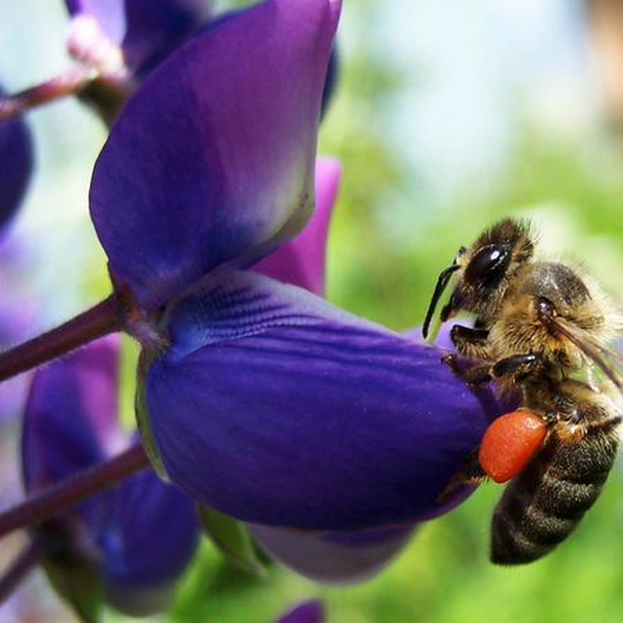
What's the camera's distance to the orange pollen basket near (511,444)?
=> 0.078 metres
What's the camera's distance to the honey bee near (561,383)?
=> 0.083 metres
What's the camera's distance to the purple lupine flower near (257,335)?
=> 0.077 metres
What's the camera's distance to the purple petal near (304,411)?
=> 0.074 metres
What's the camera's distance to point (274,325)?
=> 0.077 metres
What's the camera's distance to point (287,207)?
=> 0.080 metres
